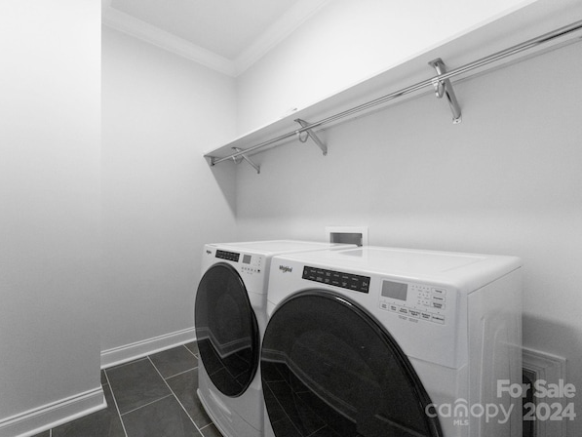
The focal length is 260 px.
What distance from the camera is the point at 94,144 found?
144cm

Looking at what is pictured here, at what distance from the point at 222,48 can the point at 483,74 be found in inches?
80.2

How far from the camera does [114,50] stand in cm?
192

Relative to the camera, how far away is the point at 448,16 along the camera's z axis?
118cm

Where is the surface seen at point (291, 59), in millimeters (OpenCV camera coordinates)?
(-2, -1204, 2009)

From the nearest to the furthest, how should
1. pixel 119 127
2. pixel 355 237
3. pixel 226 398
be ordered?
1. pixel 226 398
2. pixel 355 237
3. pixel 119 127

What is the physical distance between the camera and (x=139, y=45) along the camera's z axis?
2027 millimetres

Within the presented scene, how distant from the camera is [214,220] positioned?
245 centimetres

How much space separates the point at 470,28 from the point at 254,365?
140cm

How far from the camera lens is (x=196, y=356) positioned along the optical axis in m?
2.01

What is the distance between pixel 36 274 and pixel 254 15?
2122 millimetres

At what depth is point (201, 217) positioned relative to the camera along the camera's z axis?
7.72 feet

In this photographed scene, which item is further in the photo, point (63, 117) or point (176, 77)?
point (176, 77)

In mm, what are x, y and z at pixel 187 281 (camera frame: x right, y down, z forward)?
(-897, 546, 2266)

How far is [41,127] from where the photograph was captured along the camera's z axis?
130 cm

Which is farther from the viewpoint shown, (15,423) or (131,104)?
(131,104)

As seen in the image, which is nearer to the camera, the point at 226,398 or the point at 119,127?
the point at 226,398

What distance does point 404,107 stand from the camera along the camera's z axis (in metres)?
1.35

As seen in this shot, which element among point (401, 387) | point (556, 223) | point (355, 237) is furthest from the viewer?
point (355, 237)

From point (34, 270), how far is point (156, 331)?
1.06m

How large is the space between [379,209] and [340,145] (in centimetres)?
48

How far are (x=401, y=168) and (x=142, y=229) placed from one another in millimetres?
1879

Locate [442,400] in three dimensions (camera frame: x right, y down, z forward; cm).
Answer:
(30, 36, 54)
